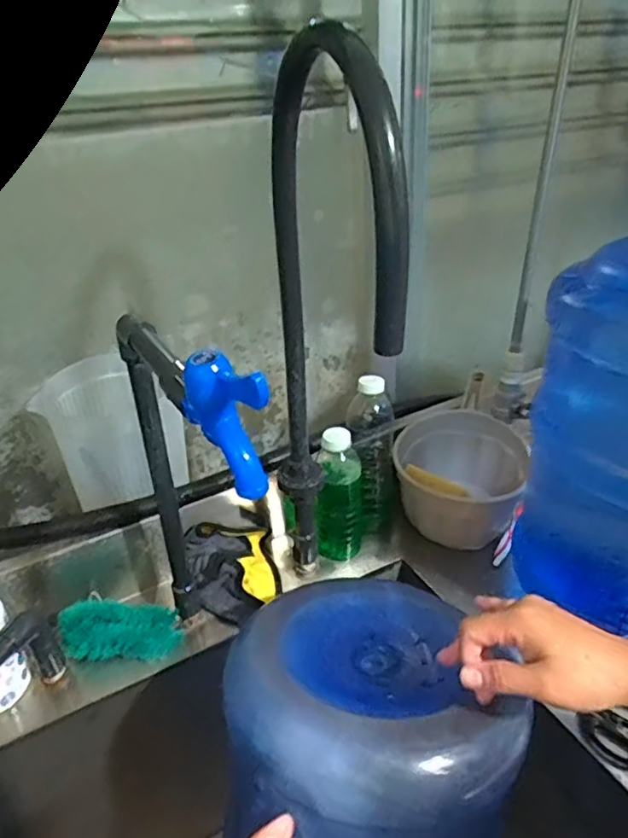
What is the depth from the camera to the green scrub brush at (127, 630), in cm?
64.6
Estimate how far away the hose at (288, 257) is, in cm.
48.6
